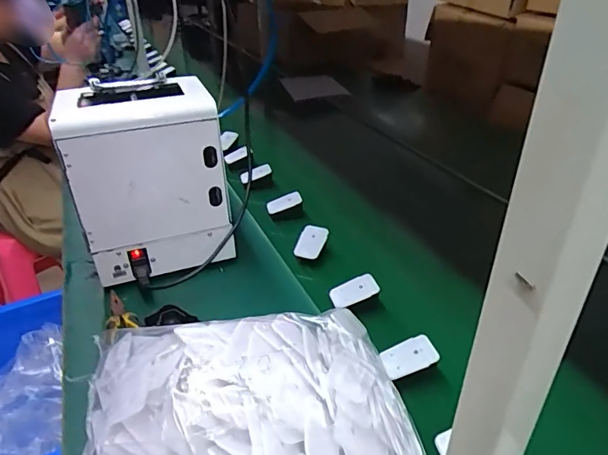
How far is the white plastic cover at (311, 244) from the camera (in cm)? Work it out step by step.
Opposite edges: (318, 226), (303, 259)
Real size ≈ 6.1 cm
Apparent size = sqrt((318 - 303)^2 + (259 - 226)^2) = 36 px
Focal length ≈ 470 px
Depth = focal length * real size / apparent size = 470 * 6.1 / 36 = 79.6 cm
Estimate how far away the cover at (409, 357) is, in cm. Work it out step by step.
Opposite edges: (384, 367), (434, 346)
Real size ≈ 6.6 cm
Apparent size = sqrt((434 - 384)^2 + (367 - 346)^2) = 54 px
Depth = focal length * real size / apparent size = 470 * 6.6 / 54 = 57.4 cm
